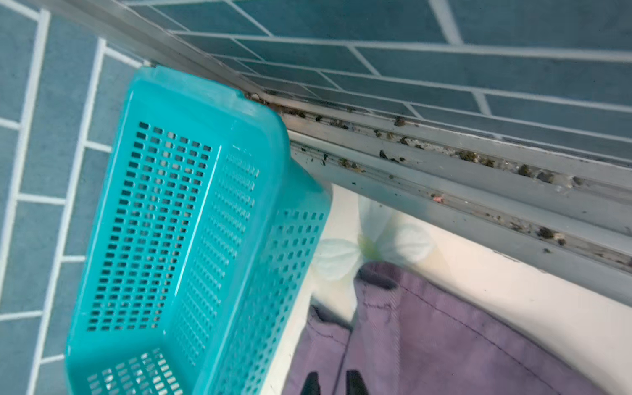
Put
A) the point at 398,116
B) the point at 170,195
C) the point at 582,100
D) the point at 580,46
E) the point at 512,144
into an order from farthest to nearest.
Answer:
the point at 170,195 > the point at 398,116 > the point at 512,144 > the point at 582,100 > the point at 580,46

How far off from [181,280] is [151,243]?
0.221 ft

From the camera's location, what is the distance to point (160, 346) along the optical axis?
0.39 metres

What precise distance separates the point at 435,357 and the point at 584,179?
0.16m

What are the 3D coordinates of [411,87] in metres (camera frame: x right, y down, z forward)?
(0.064, -0.068, 0.192)

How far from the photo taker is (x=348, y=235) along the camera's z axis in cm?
24.6

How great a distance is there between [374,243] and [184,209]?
10.25 inches

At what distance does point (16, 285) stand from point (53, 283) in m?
0.03

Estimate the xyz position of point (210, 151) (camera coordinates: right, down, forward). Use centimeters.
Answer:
(-13.2, -5.2, 36.6)

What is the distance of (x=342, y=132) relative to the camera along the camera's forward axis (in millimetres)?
320

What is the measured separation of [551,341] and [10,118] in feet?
1.48

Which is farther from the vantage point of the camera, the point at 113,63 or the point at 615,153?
the point at 113,63

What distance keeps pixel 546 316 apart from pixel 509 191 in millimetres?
85

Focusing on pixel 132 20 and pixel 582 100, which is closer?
pixel 582 100

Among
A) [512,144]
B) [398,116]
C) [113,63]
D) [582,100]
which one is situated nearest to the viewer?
[582,100]

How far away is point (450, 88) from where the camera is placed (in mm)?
170

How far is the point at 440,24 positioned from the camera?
0.378ft

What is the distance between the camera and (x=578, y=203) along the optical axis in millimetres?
186

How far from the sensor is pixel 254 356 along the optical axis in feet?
0.76

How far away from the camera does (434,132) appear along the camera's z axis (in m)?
0.26

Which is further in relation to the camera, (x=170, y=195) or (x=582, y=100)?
(x=170, y=195)

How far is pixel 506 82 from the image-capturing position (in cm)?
13.7

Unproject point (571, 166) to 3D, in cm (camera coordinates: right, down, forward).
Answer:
(18.3, -2.0, 19.8)
